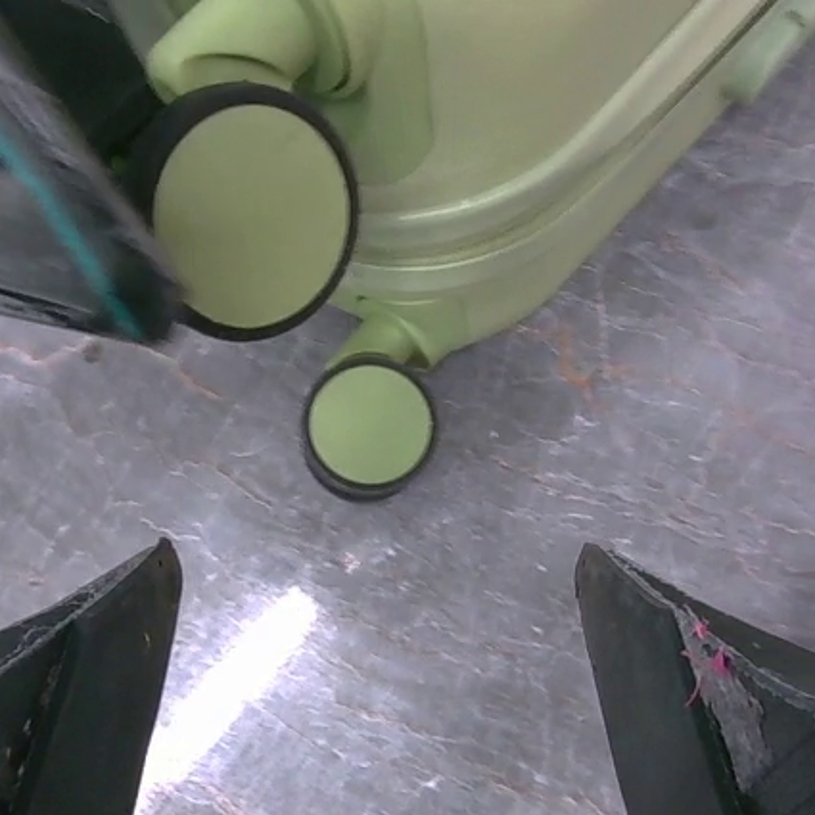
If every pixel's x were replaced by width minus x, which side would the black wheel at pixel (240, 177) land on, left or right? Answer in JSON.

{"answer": "right"}

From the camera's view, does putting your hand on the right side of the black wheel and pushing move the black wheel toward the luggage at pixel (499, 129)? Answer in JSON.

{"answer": "no"}

